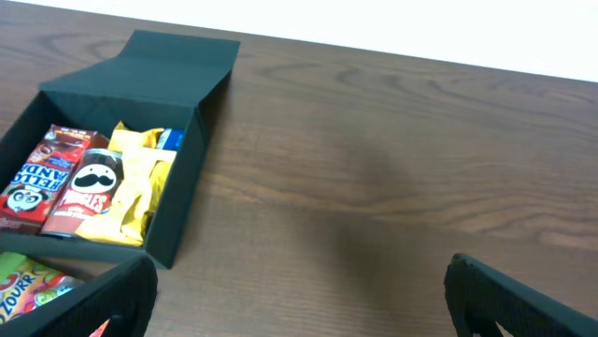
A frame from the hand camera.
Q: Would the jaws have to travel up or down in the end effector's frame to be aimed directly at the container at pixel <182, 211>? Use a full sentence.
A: To aim directly at the container at pixel <182, 211>, the end effector must shift, in its own frame, down.
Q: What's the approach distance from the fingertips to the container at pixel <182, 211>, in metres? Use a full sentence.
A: For the fingertips to be even with the container at pixel <182, 211>, the arm must advance 0.242 meters.
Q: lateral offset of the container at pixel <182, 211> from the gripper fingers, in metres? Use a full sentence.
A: With respect to the gripper tips, the lateral displacement of the container at pixel <182, 211> is 0.141 meters left.
